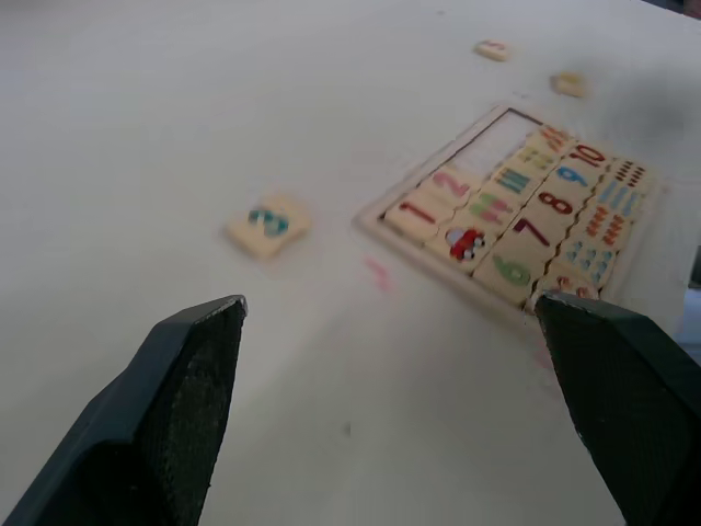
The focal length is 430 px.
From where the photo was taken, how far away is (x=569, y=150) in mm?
305

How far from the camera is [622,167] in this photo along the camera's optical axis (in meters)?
0.301

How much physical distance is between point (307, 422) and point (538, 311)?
9.2 cm

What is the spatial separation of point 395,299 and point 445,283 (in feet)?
0.091

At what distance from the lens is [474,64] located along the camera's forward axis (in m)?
0.382

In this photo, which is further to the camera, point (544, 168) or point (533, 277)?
point (544, 168)

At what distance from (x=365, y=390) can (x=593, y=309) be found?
4.01 inches

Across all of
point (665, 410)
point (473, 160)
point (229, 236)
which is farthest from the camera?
point (473, 160)

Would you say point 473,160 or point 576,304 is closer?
point 576,304

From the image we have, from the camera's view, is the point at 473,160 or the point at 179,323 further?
the point at 473,160

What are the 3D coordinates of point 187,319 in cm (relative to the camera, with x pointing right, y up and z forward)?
(-3.0, -1.0, 7.8)

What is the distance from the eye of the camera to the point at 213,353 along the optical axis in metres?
0.080

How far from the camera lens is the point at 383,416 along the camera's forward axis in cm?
16.0

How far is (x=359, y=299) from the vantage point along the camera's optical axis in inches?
7.64

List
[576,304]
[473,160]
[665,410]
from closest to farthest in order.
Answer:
1. [665,410]
2. [576,304]
3. [473,160]

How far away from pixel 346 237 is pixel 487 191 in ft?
0.321

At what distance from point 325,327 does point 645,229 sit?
0.213m

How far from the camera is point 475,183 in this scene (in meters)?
0.260

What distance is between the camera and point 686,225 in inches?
10.83

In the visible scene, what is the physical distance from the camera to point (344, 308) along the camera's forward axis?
18.9cm

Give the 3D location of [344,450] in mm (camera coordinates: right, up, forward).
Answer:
(-2, -66, 149)

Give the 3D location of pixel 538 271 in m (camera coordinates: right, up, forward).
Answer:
(0.096, -0.005, 0.220)

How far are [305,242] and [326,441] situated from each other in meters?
0.095
